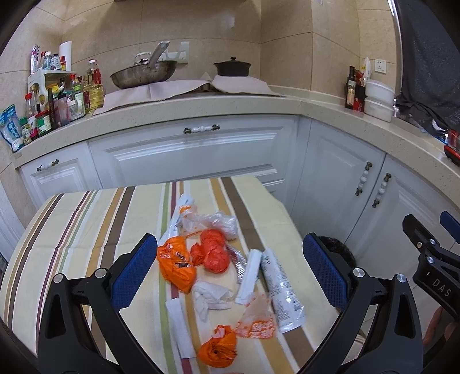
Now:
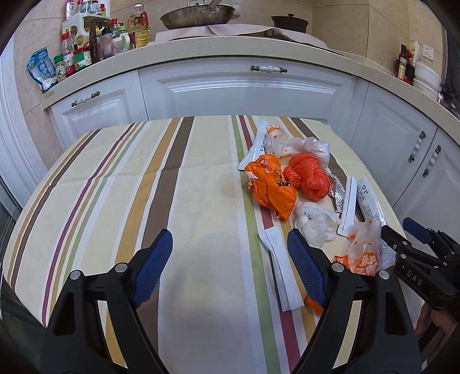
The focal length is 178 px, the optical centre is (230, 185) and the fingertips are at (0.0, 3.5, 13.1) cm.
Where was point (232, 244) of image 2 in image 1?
[147, 308]
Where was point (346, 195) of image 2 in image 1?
[247, 267]
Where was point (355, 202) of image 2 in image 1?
[257, 272]
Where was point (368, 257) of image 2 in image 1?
[263, 323]
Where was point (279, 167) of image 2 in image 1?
[184, 247]
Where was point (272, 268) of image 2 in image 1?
[174, 329]
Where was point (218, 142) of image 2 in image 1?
[148, 217]
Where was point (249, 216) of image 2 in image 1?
[162, 288]
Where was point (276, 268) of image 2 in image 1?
[175, 329]
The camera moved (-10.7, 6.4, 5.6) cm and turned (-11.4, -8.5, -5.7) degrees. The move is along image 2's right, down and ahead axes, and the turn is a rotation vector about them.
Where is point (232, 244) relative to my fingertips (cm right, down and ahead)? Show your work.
Same point in image 1: (147, 308)
Lens distortion: too large to triangulate
Estimated depth ≈ 18.8 cm
Right of the camera ≈ 0.2 cm
Down from the camera ≈ 6.4 cm
From the fingertips = (right, down, depth) - fingertips = (0.2, 6.4, 18.8) - (0.0, 3.5, 13.1) = (0.2, 2.9, 5.7) cm
Is that point where the fingertips would close? no
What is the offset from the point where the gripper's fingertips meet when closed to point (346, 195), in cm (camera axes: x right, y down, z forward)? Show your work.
Same point in image 1: (247, 267)
Lens distortion: too large to triangulate
Estimated depth ≈ 20.8 cm
Right of the camera ≈ 16.1 cm
Down from the camera ≈ 1.3 cm
From the fingertips = (right, down, depth) - fingertips = (16.1, 1.3, 20.8) - (0.0, 3.5, 13.1) = (16.1, -2.2, 7.7) cm
Is that point where the fingertips would close? no
